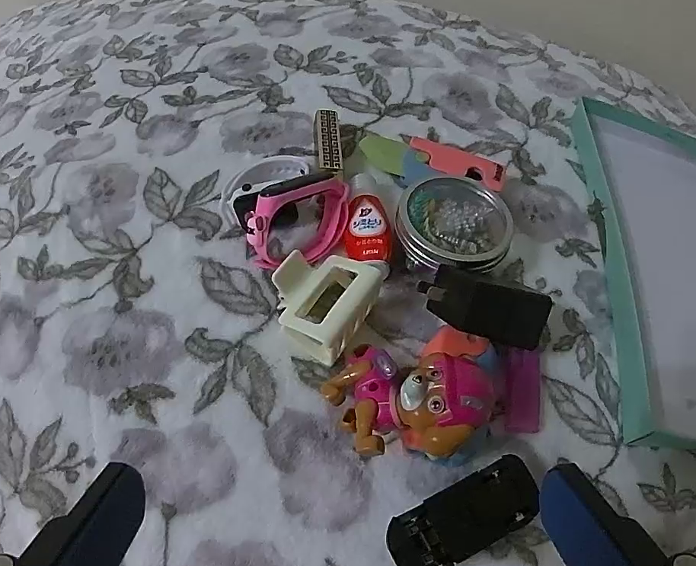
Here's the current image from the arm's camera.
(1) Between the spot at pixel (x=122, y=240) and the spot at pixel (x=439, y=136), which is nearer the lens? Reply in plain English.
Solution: Closer: the spot at pixel (x=122, y=240)
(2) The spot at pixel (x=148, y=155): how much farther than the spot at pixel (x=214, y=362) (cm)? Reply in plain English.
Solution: Looks like 8.7 cm.
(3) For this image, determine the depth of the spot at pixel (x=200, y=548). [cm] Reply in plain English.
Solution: 19.0 cm.
